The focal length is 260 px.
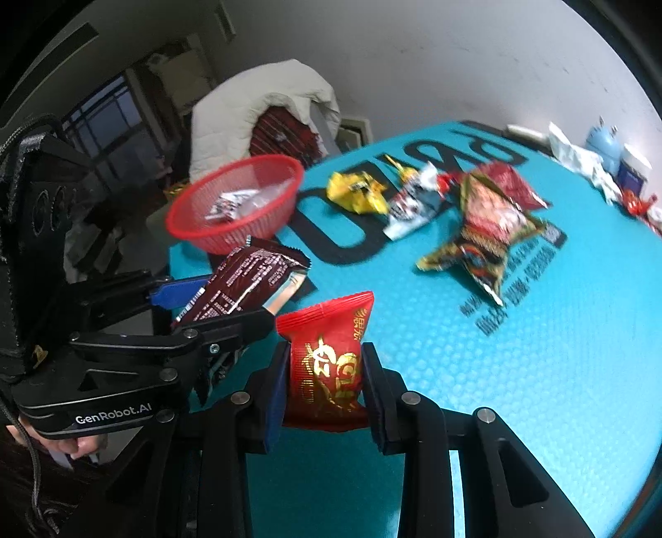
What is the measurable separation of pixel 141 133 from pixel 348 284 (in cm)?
432.8

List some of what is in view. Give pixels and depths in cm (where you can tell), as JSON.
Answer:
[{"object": "small red packet", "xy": [327, 364], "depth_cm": 10.0}, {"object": "teal table", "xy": [537, 373]}]

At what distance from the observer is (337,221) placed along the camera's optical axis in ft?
0.923

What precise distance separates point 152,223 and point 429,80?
1.087 metres

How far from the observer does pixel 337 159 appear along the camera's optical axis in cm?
38.6

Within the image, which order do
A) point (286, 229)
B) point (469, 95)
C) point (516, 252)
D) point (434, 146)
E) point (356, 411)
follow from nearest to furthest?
point (356, 411), point (516, 252), point (286, 229), point (434, 146), point (469, 95)

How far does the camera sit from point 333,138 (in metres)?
0.843

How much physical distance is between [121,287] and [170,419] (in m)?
0.106

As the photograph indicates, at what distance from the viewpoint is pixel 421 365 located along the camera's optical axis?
0.160 m

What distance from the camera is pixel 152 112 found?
2106 millimetres

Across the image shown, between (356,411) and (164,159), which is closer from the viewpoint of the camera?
(356,411)

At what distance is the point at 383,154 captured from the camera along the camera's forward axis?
0.368 meters

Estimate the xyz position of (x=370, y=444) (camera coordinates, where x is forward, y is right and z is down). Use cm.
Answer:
(13.4, 2.8, 10.0)

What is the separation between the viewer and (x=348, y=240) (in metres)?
0.256

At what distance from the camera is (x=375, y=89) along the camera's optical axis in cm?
67.5

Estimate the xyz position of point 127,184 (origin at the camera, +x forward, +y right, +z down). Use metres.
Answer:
(2.857, -3.101, -1.539)

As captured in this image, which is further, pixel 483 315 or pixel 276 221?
pixel 276 221

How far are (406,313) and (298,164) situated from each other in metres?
0.213
